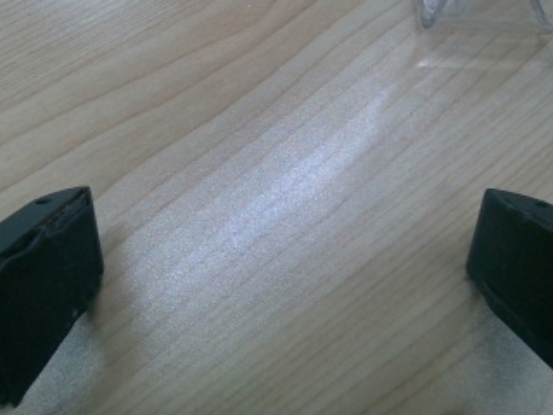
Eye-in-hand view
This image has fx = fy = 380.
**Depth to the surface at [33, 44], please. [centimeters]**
It's 12.0 cm away.

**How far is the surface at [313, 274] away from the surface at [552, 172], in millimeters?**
Estimated: 78 mm.

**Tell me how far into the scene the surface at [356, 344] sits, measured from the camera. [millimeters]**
Close to 91 mm.

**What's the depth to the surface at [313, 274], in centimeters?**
Around 9.7 cm.

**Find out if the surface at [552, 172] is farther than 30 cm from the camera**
No

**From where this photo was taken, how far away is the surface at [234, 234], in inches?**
3.9 in from the camera.

